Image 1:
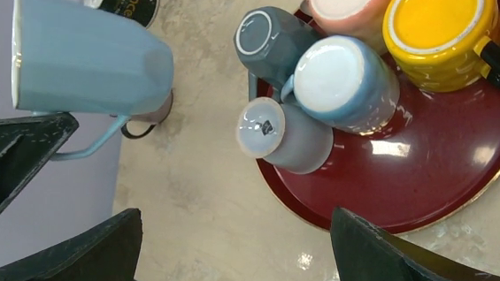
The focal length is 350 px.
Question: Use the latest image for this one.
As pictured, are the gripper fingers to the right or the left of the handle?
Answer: right

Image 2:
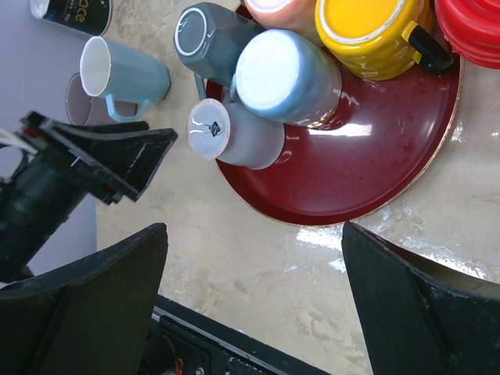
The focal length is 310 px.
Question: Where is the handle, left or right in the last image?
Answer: right

